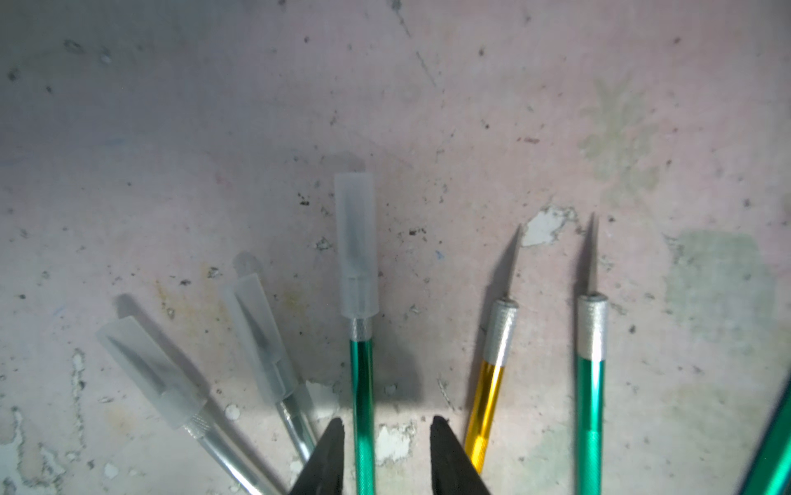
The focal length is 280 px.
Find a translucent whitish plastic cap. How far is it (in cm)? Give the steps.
Position in the image: (245, 303)
Endpoints: (237, 279), (283, 399)
Size in the image = √((283 - 237)² + (399 - 279)²) = 129 px
Real size ≈ 4.1 cm
Distance = focal length × real size / size in the image = 280 × 4.1 / 129 = 8.9 cm
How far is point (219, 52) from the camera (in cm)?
7.8
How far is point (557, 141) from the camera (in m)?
0.081
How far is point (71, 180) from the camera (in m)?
0.087
